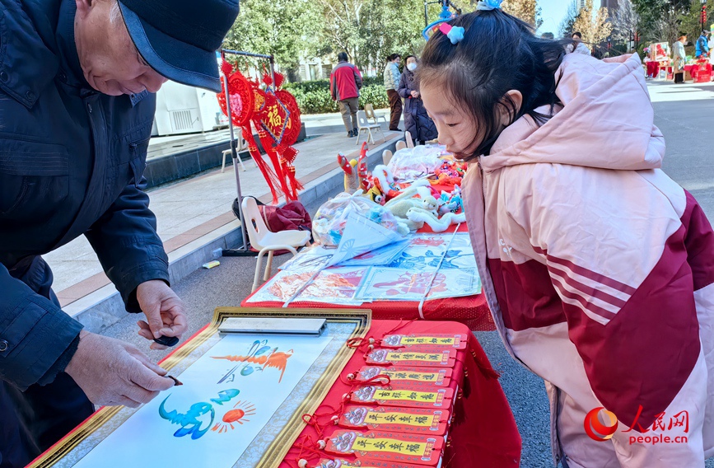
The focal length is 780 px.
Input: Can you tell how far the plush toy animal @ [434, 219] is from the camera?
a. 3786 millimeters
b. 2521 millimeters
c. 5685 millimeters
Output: a.
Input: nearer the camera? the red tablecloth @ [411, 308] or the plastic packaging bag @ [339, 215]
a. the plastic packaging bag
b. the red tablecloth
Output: b.
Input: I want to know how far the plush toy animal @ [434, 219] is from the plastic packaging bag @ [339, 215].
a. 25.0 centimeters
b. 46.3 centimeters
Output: b.
